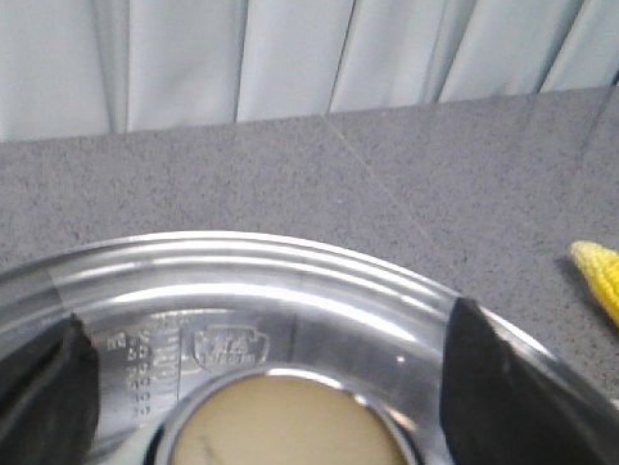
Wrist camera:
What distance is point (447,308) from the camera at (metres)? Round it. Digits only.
0.21
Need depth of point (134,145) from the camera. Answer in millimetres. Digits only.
496
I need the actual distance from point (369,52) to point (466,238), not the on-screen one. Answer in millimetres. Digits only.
202
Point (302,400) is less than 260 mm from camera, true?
Yes
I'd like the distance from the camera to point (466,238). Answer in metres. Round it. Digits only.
0.47
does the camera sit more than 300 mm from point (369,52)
Yes
